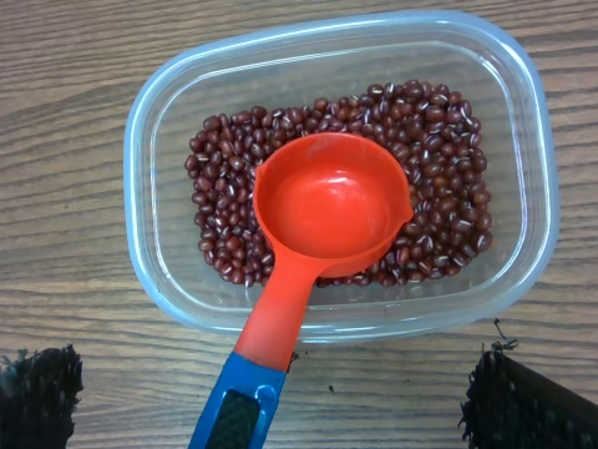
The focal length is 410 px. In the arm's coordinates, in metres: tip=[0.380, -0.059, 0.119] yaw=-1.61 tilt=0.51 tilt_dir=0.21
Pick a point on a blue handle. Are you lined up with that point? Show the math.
Blue handle: pixel (248, 387)
Going straight down, the gripper lands at: (297, 333)
Gap right in the image ≈ -0.015 m
Gap up in the image ≈ -0.018 m
Image right, in the arm's axes = (cos(yaw), sin(yaw)) = (cos(-1.61), sin(-1.61)) = (-0.039, -0.999)
Image up, in the arm's axes = (-sin(yaw), cos(yaw)) = (0.999, -0.039)
Move = gap right · image right + gap up · image up = -0.015 · (-0.039, -0.999) + (-0.018) · (0.999, -0.039) = (-0.017, 0.016) m
Goal = tip + move = (0.380, -0.059) + (-0.017, 0.016) = (0.363, -0.043) m
Length of the move = √((-0.017)² + 0.016²) = 0.023 m
Lined up (within 0.02 m)? 0.023 ≥ 0.02, so no
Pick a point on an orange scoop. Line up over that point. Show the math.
Orange scoop: pixel (330, 201)
Going straight down, the gripper lands at: (297, 333)
Gap right in the image ≈ 0.011 m
Gap up in the image ≈ 0.050 m
Image right, in the arm's axes = (cos(yaw), sin(yaw)) = (cos(-1.61), sin(-1.61)) = (-0.039, -0.999)
Image up, in the arm's axes = (-sin(yaw), cos(yaw)) = (0.999, -0.039)
Move = gap right · image right + gap up · image up = 0.011 · (-0.039, -0.999) + 0.050 · (0.999, -0.039) = (0.050, -0.013) m
Goal = tip + move = (0.380, -0.059) + (0.050, -0.013) = (0.430, -0.072) m
Length of the move = √(0.050² + (-0.013)²) = 0.052 m
Already lined up (within 0.02 m)? 0.052 ≥ 0.02, so no
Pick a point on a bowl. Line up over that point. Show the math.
Bowl: pixel (278, 67)
Going straight down, the gripper lands at: (297, 333)
Gap right in the image ≈ -0.010 m
Gap up in the image ≈ 0.103 m
Image right, in the arm's axes = (cos(yaw), sin(yaw)) = (cos(-1.61), sin(-1.61)) = (-0.039, -0.999)
Image up, in the arm's axes = (-sin(yaw), cos(yaw)) = (0.999, -0.039)
Move = gap right · image right + gap up · image up = -0.010 · (-0.039, -0.999) + 0.103 · (0.999, -0.039) = (0.103, 0.006) m
Goal = tip + move = (0.380, -0.059) + (0.103, 0.006) = (0.483, -0.053) m
Length of the move = √(0.103² + 0.006²) = 0.103 m
Already lined up (within 0.02 m)? 0.103 ≥ 0.02, so no
